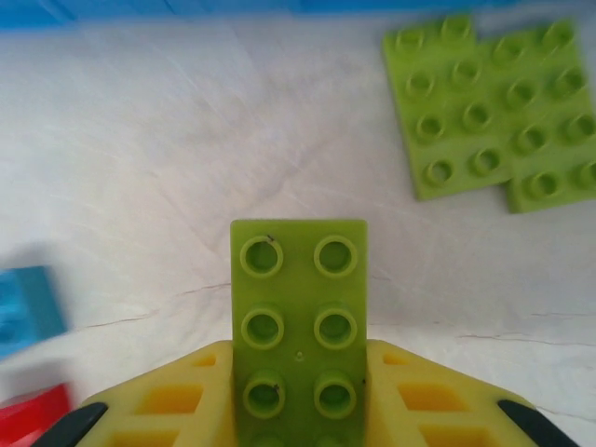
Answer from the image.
Pixel (336, 377) and pixel (284, 203): distance (centimeters)? Roughly is fine. Just the number. 8
Find a lime green lego and give the pixel. (Use None if it's out of view.) (298, 307)
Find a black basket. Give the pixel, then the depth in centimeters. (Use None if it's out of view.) None
